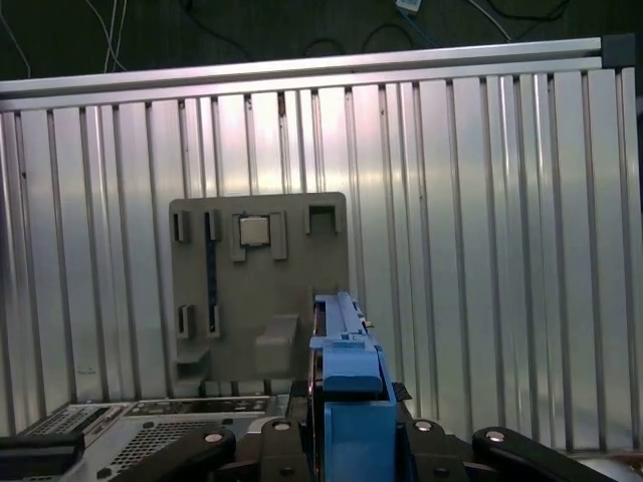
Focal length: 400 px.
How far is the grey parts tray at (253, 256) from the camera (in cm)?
47.0
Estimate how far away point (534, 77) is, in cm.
46.6
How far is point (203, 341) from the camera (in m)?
0.470
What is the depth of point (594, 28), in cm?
127.9
